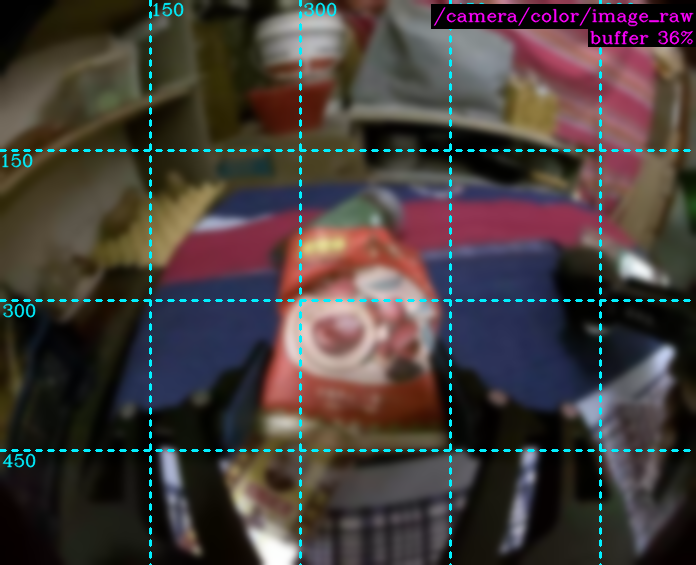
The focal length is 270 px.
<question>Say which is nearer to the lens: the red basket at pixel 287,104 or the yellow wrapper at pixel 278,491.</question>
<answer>The yellow wrapper</answer>
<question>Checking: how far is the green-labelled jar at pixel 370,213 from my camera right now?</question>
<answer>23.2 centimeters</answer>
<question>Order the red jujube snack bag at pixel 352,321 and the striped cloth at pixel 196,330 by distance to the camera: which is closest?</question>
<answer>The red jujube snack bag</answer>
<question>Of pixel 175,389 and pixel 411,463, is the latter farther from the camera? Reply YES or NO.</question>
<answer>NO</answer>
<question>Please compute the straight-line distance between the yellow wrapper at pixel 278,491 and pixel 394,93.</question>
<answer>91.5 centimeters</answer>
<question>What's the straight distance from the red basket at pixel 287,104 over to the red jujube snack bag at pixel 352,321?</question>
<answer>62.0 centimeters</answer>
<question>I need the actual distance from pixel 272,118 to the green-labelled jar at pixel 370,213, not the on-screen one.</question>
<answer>50.7 centimeters</answer>
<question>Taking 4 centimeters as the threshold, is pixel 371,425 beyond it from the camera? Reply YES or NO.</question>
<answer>YES</answer>
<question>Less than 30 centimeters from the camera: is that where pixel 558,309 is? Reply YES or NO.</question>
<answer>YES</answer>
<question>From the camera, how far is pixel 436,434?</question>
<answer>7.9 centimeters</answer>
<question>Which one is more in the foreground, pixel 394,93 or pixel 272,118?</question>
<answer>Pixel 272,118</answer>
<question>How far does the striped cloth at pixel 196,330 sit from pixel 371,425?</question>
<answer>18.2 centimeters</answer>
